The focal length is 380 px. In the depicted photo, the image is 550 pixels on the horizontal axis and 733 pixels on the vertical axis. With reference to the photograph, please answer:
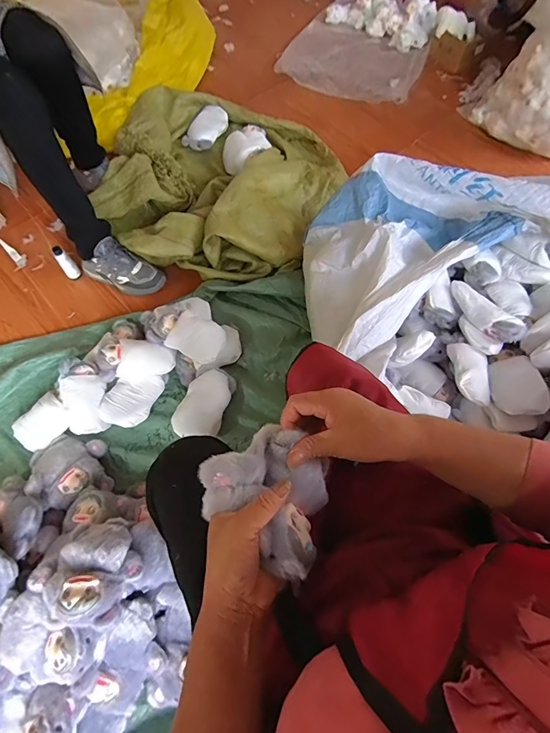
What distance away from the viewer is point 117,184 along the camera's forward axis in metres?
1.115

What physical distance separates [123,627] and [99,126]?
143.2 centimetres

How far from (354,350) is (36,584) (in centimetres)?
72.4

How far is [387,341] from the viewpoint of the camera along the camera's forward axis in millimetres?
844

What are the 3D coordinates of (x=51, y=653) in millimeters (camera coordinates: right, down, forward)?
(-360, 464, 608)

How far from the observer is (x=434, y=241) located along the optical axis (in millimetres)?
896

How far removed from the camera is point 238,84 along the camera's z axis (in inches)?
57.62

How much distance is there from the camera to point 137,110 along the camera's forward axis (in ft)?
4.139

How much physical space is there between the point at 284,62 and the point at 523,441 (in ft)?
5.450

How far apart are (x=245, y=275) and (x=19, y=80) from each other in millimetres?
622

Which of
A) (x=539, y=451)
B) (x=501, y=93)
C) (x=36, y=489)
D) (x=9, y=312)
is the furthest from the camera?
(x=501, y=93)

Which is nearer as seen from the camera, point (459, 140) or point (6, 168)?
point (6, 168)

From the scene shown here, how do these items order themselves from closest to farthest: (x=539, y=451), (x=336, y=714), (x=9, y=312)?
(x=336, y=714) → (x=539, y=451) → (x=9, y=312)

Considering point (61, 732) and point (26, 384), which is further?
point (26, 384)

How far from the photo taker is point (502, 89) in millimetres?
1220

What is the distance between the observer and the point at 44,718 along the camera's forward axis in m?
0.607

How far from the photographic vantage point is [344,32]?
1520 millimetres

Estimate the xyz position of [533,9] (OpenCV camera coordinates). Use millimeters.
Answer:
(726, -1005, 1060)

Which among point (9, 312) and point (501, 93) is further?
point (501, 93)

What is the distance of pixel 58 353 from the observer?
0.969 meters

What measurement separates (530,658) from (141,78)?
1723 mm

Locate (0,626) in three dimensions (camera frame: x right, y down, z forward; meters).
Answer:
(-0.469, 0.443, 0.643)

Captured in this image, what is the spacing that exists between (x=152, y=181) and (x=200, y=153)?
29.4 centimetres
